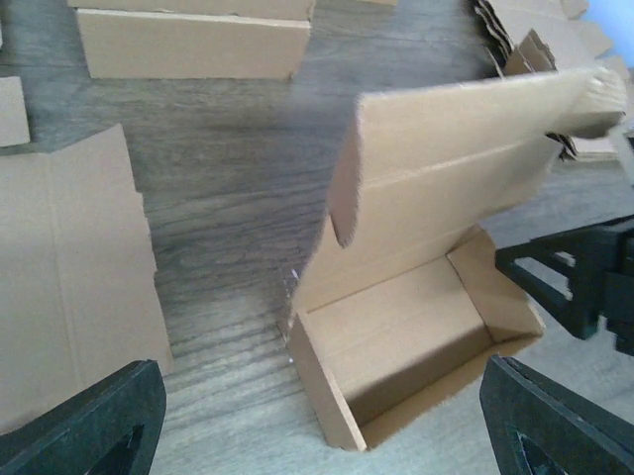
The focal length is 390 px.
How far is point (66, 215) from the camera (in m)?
0.256
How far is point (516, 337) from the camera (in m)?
0.318
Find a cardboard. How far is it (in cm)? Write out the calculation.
Pixel: (126, 44)
Edges: (84, 43), (303, 53)
Apparent span = √((303 − 84)² + (53 − 43)²) = 219 px
True span ≈ 18.0 cm
Distance from the camera = focal length × true span ÷ apparent span = 390 × 18.0 ÷ 219 = 32.1 cm
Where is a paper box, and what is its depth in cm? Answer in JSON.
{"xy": [403, 304], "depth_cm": 32.6}
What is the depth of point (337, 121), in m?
0.389
